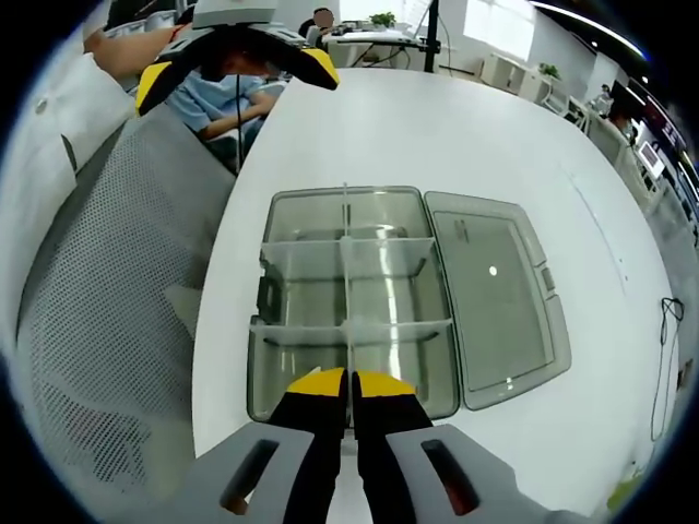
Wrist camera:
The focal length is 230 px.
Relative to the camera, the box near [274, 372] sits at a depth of 0.143 m.
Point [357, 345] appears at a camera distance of 0.156 m.
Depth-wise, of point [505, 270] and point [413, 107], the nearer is point [505, 270].
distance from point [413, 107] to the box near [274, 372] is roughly 0.445 m
